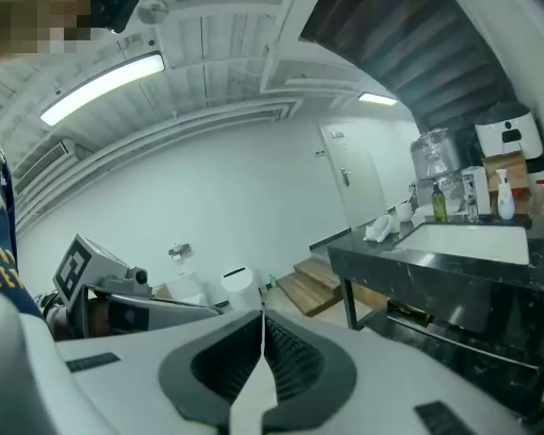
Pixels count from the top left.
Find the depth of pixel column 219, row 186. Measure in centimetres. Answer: 220.3 centimetres
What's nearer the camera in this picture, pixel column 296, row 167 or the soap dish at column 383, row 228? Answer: the soap dish at column 383, row 228
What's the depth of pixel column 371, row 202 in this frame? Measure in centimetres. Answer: 291.9 centimetres
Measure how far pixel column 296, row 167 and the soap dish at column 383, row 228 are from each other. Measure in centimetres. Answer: 213.2 centimetres
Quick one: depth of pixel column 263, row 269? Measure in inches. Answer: 90.5 inches
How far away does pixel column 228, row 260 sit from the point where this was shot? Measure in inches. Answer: 85.3 inches
